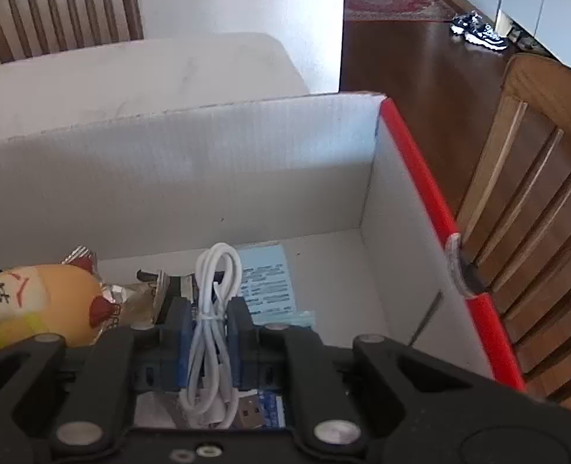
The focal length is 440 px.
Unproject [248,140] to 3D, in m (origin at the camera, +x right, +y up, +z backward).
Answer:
(-0.020, 0.049, -0.231)

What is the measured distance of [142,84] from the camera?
424mm

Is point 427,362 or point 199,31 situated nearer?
point 427,362

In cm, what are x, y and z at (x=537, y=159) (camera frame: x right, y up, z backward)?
(34.5, 9.0, -51.7)

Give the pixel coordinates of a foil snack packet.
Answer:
(132,303)

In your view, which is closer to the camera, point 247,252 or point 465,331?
point 465,331

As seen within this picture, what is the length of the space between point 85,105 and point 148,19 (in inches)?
32.40

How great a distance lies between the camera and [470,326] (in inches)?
6.07

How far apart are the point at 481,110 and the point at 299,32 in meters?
0.97

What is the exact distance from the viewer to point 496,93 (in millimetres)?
1804

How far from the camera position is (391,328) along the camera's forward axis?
25.2 cm

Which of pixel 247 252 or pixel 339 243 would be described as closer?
pixel 247 252

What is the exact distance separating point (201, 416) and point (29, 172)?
6.76 inches

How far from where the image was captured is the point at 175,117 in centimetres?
21.2

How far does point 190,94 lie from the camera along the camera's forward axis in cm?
40.9

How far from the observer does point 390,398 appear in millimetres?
73

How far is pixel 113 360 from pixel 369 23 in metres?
2.45

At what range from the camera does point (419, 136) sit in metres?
1.59

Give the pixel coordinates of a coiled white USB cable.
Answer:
[214,321]

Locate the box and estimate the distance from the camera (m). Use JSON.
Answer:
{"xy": [161, 156], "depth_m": 0.228}
